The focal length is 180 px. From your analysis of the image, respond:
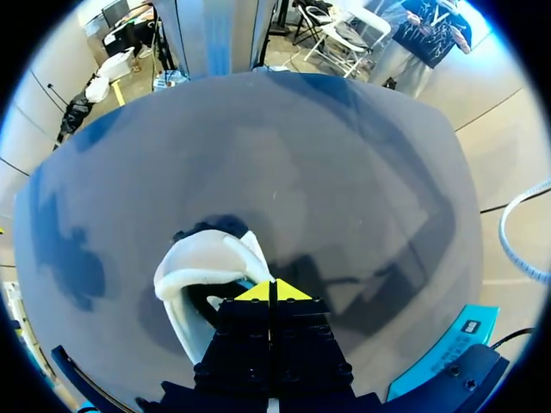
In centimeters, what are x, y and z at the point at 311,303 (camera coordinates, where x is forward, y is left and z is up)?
(8.1, -1.9, -4.6)

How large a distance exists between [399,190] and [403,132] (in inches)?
5.79

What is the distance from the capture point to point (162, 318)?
0.528 feet

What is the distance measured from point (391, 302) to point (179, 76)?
1.150 m

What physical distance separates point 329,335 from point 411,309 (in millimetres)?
289

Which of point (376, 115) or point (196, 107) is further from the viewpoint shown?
point (376, 115)

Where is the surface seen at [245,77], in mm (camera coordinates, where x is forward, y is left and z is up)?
(241, 47, 223)

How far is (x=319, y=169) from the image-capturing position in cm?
22.7

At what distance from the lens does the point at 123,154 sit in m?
0.187

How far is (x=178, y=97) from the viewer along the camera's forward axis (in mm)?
216

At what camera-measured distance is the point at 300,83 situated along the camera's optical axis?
0.835ft

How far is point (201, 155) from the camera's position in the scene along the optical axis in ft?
0.675

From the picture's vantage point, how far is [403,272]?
22.2cm

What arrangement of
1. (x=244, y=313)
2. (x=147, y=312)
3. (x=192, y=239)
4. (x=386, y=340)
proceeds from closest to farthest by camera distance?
(x=244, y=313), (x=192, y=239), (x=147, y=312), (x=386, y=340)

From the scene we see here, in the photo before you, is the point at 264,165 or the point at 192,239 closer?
the point at 192,239

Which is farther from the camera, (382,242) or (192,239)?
(382,242)

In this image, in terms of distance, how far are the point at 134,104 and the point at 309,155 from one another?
0.307 meters

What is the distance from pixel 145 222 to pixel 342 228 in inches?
9.61

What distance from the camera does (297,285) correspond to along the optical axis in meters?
0.196

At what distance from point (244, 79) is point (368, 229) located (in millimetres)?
299

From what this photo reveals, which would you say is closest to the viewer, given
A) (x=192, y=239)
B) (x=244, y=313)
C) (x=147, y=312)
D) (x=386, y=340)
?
(x=244, y=313)

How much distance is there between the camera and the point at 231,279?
0.285 ft

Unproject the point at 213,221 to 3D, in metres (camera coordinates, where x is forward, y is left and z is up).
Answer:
(0.194, 0.067, -0.012)
